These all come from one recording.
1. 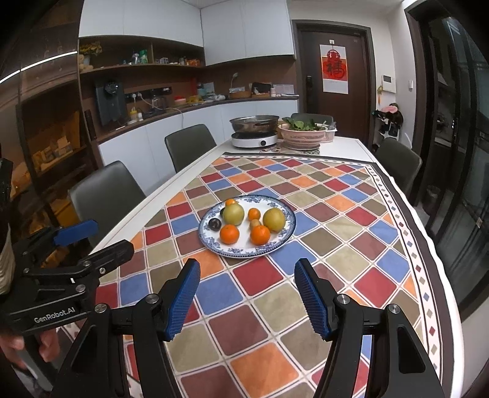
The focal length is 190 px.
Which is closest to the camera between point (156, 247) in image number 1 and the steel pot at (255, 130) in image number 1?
The closer one is point (156, 247) in image number 1.
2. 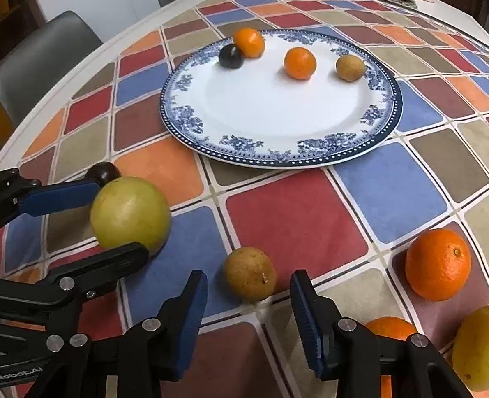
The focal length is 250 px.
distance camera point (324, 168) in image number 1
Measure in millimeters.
Close to 667 mm.
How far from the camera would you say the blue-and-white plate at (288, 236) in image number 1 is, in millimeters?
Approximately 371 mm.
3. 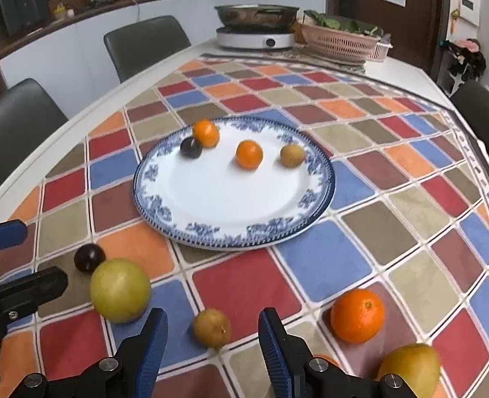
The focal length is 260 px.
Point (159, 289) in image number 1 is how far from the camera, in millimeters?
It's roughly 301 mm from the lens.
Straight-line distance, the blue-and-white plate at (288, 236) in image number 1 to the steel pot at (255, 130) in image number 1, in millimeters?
That's roughly 670 mm.
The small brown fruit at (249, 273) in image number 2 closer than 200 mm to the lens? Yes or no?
Yes.
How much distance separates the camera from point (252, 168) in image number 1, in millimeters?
The camera is 712 mm from point (252, 168) in image number 1.
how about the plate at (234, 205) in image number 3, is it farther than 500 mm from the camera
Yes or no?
No.
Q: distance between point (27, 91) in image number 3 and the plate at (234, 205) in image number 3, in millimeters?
It comes to 845 mm.
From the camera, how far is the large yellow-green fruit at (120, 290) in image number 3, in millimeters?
Maybe 158 mm.
